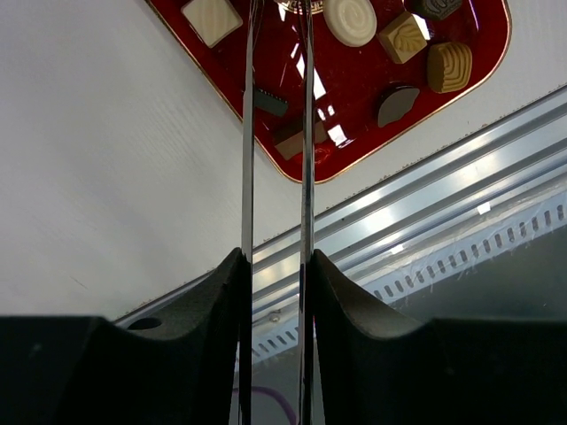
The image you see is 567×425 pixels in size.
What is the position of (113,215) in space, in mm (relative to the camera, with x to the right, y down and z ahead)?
(-135, 1, 273)

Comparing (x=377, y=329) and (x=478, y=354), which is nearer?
(x=478, y=354)

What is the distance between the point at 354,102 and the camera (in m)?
0.24

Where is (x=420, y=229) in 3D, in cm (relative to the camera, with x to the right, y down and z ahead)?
(11.9, 1.3, 30.3)

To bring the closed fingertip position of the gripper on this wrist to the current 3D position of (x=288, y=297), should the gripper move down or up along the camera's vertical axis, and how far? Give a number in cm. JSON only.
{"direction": "down", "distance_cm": 6.0}

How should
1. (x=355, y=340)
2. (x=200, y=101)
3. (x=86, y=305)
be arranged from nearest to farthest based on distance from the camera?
(x=355, y=340) < (x=200, y=101) < (x=86, y=305)

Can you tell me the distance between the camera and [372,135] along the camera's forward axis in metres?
0.24

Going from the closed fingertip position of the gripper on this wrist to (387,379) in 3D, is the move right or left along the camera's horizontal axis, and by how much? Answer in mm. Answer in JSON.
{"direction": "right", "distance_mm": 18}

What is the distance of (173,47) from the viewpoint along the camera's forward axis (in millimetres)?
214

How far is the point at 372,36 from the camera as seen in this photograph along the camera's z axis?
20.8 cm

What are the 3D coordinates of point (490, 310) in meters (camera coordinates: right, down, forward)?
(0.218, 0.102, 0.365)

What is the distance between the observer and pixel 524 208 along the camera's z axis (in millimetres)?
300

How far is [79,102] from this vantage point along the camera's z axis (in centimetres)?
22.7

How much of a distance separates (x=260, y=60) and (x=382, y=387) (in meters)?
0.21

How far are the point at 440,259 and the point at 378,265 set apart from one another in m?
0.06

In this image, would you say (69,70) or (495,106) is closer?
(69,70)

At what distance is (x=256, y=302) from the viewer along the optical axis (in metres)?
0.33

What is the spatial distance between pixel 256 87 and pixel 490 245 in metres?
0.25

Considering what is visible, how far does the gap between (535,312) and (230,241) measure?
13.27 inches

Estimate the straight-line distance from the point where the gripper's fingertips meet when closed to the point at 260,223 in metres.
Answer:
0.14

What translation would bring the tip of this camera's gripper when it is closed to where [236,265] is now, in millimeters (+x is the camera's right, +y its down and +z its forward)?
(-13, -1, -30)

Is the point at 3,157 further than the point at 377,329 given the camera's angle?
Yes

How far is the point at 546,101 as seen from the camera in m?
0.25

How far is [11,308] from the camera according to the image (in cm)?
31.5

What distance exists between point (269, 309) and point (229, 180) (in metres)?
0.14

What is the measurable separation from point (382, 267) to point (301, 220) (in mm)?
95

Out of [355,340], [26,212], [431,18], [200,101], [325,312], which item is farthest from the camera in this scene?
[26,212]
